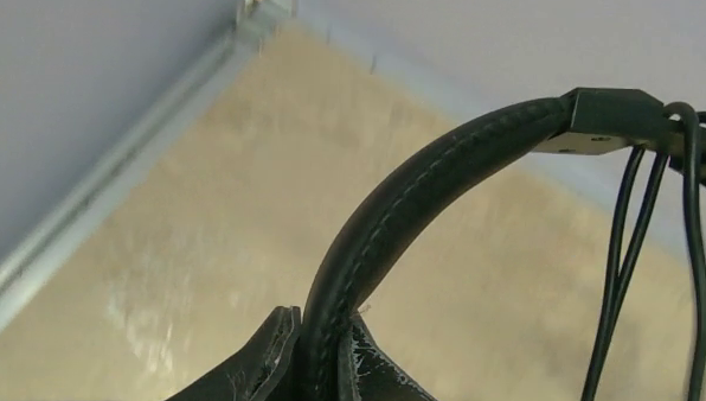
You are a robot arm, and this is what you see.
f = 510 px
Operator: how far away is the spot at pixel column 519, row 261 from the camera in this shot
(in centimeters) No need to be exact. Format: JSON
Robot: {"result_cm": 45}
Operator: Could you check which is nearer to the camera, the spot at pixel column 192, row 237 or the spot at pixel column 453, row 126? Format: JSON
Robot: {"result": "spot at pixel column 192, row 237"}
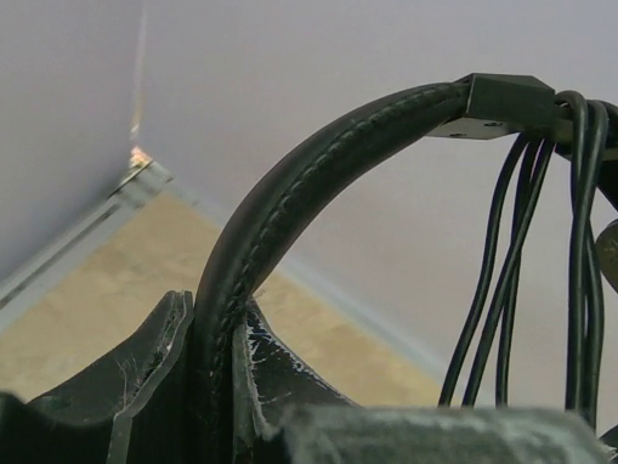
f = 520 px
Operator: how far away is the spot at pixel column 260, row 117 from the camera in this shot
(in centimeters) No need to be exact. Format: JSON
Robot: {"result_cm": 53}
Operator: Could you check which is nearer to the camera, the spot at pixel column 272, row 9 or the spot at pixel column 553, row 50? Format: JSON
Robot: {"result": "spot at pixel column 553, row 50"}
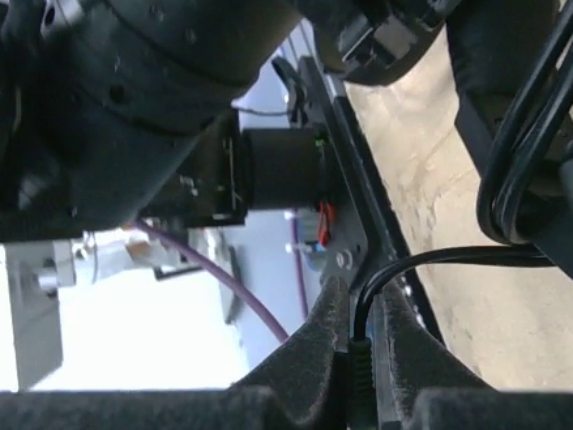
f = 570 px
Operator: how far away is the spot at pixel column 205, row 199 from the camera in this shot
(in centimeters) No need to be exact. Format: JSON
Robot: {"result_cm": 38}
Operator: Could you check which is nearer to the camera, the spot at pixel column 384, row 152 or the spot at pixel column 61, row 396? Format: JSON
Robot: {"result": "spot at pixel column 61, row 396"}
